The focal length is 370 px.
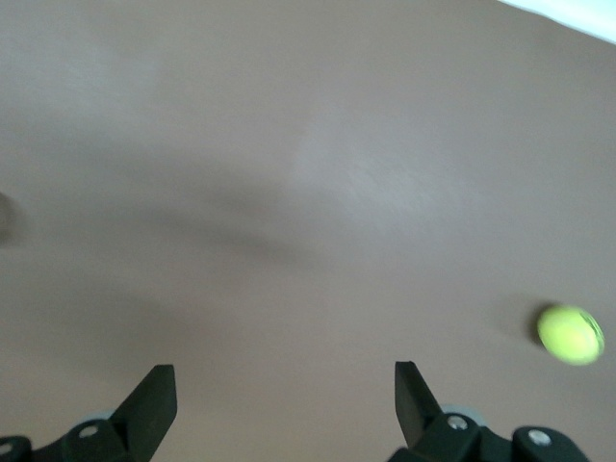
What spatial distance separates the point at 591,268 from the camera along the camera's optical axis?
19.37 inches

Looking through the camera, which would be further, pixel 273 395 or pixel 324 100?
pixel 273 395

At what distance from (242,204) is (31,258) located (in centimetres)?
30.1

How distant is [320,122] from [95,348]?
44.0 centimetres

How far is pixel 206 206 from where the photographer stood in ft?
1.609

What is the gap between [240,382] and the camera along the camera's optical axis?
523 millimetres

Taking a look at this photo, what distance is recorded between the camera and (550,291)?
49.7 cm

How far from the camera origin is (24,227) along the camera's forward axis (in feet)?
1.635

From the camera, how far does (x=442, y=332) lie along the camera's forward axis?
1.667ft

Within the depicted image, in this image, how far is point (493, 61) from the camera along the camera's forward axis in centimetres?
45.8

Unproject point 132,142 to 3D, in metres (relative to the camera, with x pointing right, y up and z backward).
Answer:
(-0.231, 0.116, -0.481)

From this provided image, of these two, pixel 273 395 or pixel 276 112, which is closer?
pixel 276 112

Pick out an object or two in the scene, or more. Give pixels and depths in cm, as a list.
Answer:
- ball (571, 333): 45.1 cm

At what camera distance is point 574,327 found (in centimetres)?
45.0

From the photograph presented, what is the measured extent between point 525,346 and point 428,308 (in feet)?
0.479

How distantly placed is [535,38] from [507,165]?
0.512ft

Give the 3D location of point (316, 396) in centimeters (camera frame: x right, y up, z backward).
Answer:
(0.8, -23.1, -52.4)

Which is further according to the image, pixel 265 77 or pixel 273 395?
pixel 273 395
